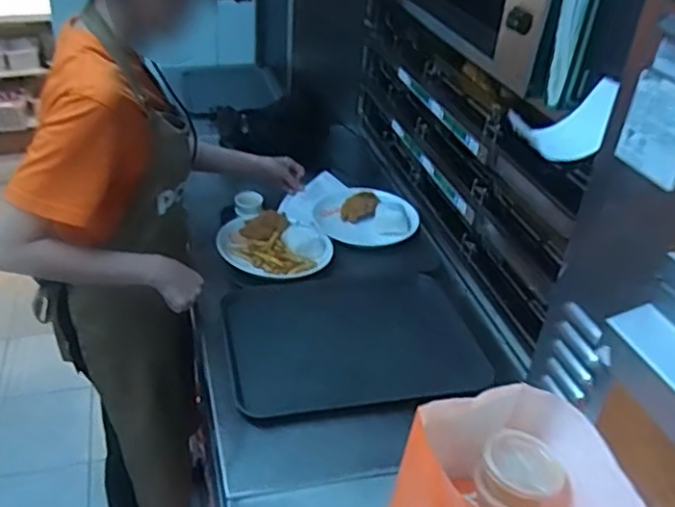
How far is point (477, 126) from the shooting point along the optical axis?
44.53 inches

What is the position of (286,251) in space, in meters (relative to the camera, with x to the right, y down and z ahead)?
(-0.099, -0.005, 1.223)

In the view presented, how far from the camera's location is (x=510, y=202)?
43.77 inches

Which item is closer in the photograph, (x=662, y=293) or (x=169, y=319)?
(x=662, y=293)

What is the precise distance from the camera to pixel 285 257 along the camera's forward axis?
121.4cm

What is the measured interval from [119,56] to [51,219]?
26.7cm

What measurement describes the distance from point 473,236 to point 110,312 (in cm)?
66.7

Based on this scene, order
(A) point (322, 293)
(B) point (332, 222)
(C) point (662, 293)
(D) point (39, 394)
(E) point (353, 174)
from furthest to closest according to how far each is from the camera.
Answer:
1. (D) point (39, 394)
2. (E) point (353, 174)
3. (B) point (332, 222)
4. (A) point (322, 293)
5. (C) point (662, 293)

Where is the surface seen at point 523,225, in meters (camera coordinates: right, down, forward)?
(0.295, -0.046, 1.086)

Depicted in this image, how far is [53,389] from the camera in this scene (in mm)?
1841

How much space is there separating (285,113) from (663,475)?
1039mm

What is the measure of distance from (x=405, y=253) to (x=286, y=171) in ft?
0.981

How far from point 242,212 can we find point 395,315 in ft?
1.286

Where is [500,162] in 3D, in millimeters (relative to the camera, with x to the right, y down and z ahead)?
(260, -148, 1087)

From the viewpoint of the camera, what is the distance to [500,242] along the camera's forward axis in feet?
3.739

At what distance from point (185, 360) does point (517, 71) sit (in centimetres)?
75.6

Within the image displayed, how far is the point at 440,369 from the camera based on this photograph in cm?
107.3

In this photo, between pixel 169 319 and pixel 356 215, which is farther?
pixel 356 215

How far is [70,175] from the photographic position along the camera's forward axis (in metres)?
0.873

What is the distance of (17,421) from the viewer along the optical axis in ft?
5.859

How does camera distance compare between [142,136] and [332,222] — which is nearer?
[142,136]

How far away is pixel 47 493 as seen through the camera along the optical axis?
5.390ft

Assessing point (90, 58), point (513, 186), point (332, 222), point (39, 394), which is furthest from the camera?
point (39, 394)
